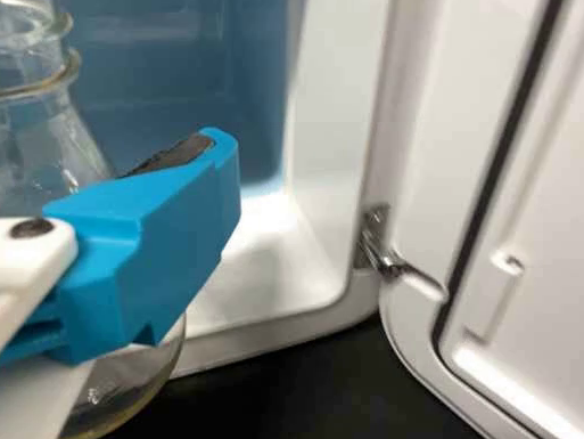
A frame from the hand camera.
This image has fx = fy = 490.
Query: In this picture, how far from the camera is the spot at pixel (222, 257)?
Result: 9 inches.
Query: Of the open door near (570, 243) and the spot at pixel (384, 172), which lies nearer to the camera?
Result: The open door near (570, 243).
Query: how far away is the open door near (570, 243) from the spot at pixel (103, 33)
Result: 11 inches.
